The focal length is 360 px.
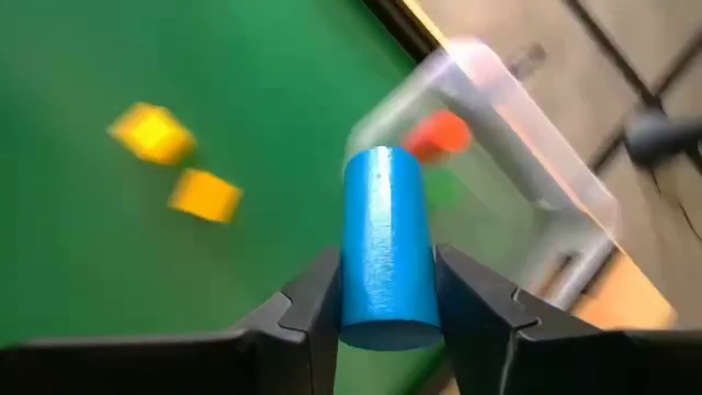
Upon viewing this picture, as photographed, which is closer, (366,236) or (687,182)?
(366,236)

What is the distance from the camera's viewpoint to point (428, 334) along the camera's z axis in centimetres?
9.1

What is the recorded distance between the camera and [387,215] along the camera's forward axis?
10.1 cm

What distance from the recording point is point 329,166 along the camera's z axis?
31.5 centimetres

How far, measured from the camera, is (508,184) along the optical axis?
1.160 feet

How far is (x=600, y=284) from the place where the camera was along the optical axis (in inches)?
13.99

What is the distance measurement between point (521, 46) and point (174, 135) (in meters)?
1.501

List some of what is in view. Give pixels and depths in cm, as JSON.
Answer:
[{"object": "blue cylinder", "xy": [386, 247], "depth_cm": 9.4}]

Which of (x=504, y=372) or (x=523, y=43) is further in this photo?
(x=523, y=43)

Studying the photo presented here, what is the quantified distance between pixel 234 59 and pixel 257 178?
102mm

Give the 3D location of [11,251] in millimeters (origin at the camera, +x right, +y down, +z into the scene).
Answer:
(-246, 37, 252)

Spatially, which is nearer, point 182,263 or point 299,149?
point 182,263

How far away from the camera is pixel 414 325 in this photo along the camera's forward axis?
0.087 m

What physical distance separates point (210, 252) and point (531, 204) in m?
0.284

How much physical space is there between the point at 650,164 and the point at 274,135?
1.681 m

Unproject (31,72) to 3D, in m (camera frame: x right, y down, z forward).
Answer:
(-0.243, -0.093, 0.263)

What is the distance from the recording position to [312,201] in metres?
0.308

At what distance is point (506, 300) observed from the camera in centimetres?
7.0
